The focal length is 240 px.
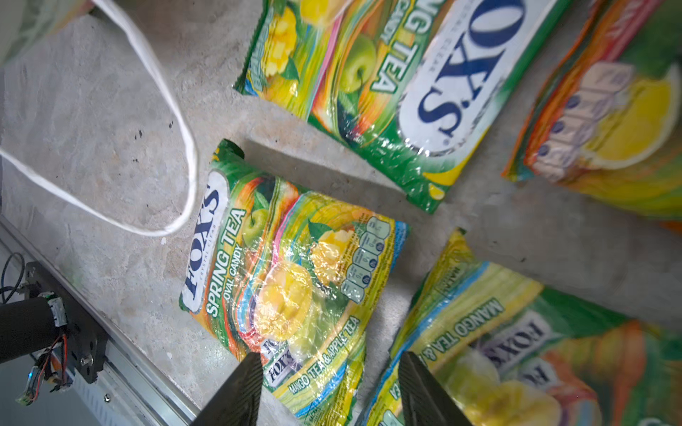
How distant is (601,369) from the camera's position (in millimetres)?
89

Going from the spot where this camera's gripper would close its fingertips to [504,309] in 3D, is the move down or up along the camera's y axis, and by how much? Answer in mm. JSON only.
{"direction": "up", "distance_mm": 20}

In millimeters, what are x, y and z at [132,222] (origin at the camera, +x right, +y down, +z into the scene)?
(-213, -6, 259)

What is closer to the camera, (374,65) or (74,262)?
(374,65)

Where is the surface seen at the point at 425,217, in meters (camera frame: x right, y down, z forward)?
(0.056, -0.006, 0.139)

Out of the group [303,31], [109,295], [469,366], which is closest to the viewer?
[469,366]

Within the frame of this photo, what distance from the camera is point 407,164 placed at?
118mm

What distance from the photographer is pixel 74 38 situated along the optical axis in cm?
27.8

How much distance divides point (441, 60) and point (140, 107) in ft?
0.899

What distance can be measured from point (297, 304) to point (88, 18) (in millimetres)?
376

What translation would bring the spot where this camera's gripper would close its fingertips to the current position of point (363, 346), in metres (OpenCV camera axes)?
(0.021, 0.013, 0.043)

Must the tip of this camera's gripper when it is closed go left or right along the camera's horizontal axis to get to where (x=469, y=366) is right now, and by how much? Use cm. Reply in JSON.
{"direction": "right", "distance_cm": 6.1}

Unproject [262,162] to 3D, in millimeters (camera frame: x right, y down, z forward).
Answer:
(-51, -47, 182)

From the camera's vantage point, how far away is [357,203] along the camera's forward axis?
0.155 m

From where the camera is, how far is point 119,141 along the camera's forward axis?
257 mm

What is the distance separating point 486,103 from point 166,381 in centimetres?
34.9

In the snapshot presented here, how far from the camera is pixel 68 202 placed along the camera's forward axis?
0.315 meters

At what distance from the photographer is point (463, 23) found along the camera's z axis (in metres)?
0.104

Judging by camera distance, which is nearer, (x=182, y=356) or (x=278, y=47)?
(x=278, y=47)

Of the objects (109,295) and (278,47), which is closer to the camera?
(278,47)

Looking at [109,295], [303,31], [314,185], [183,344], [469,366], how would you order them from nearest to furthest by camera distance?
[469,366] → [303,31] → [314,185] → [183,344] → [109,295]

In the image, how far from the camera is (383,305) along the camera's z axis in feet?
0.503

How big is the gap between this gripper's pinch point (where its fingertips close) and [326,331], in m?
0.042

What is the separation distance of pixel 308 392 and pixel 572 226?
0.161m

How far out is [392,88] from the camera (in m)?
0.113

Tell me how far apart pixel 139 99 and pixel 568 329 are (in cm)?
35.3

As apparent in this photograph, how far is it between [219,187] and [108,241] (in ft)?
0.745
